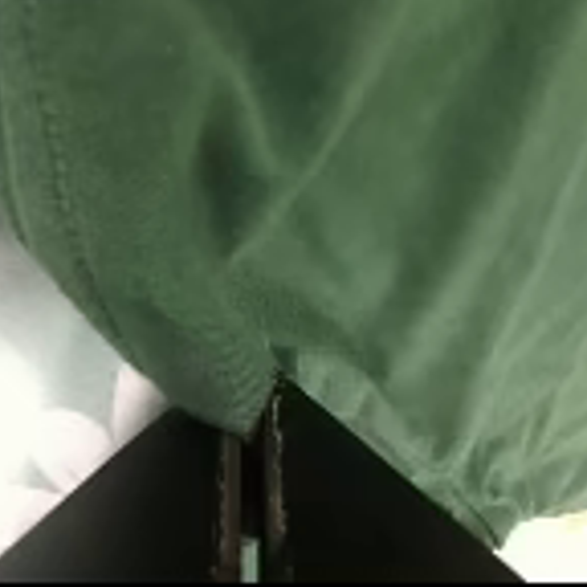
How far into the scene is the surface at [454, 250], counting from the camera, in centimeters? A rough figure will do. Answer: 23 cm
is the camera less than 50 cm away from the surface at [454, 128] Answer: yes
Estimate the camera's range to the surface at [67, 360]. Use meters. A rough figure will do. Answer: 0.17 m
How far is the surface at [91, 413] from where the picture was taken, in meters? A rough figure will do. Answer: 0.19 m
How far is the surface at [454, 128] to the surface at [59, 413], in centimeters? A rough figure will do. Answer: 10 cm
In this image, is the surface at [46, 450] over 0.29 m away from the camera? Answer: no
